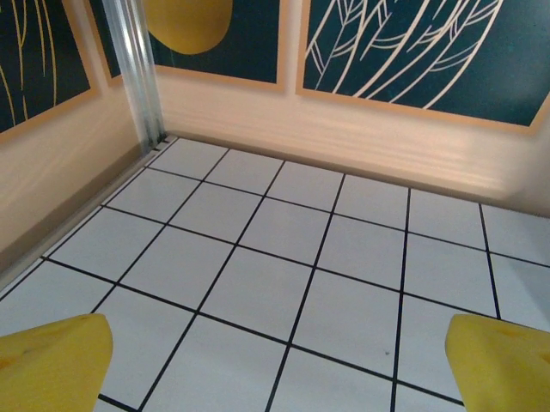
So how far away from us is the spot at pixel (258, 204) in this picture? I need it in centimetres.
47.8 centimeters
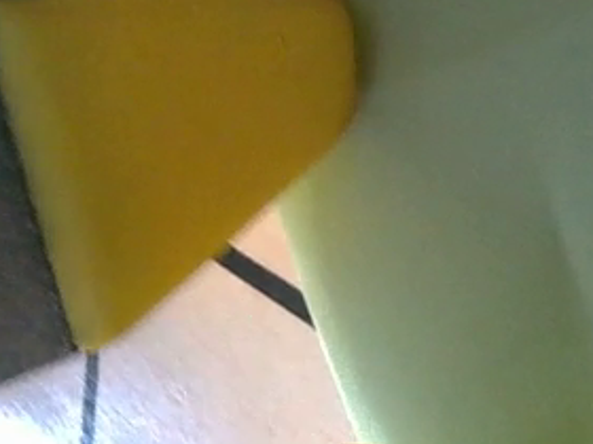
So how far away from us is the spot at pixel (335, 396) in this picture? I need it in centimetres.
11.0 centimeters
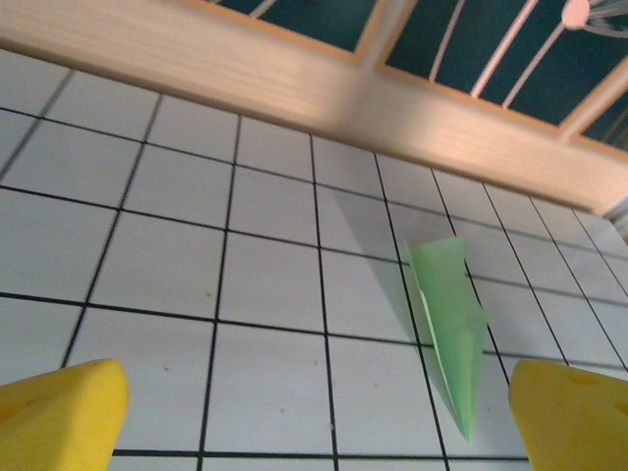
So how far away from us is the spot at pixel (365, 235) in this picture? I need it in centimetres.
45.4 centimeters
